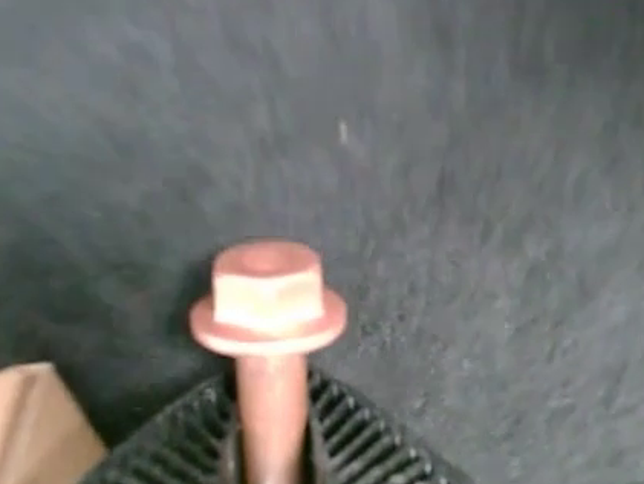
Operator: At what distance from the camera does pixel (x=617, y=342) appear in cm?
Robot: Approximately 14.2 centimetres
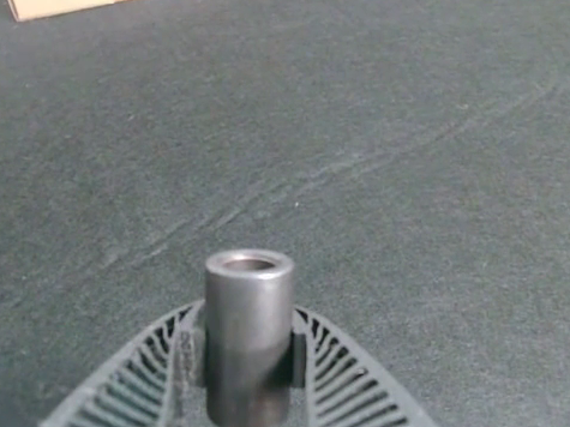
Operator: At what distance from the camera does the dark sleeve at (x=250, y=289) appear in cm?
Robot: Approximately 11.3 centimetres
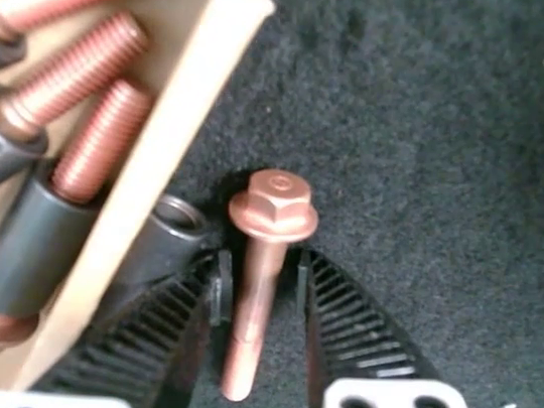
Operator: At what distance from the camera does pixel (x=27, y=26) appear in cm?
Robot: Approximately 9.8 centimetres
